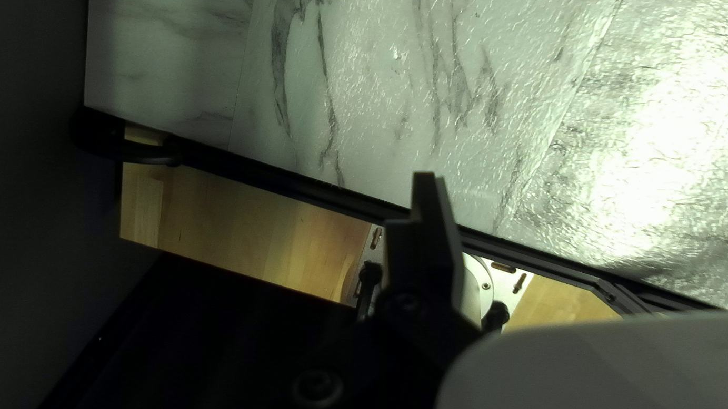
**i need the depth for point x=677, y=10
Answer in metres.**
~0.473 metres

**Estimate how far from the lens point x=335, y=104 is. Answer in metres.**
~0.561 metres

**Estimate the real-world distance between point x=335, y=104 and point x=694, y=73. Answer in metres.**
~0.325 metres

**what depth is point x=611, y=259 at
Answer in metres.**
~0.600 metres

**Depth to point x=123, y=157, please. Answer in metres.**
~0.588 metres

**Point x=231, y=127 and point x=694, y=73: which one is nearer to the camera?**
Point x=694, y=73

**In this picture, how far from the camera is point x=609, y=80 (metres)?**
~0.510 metres

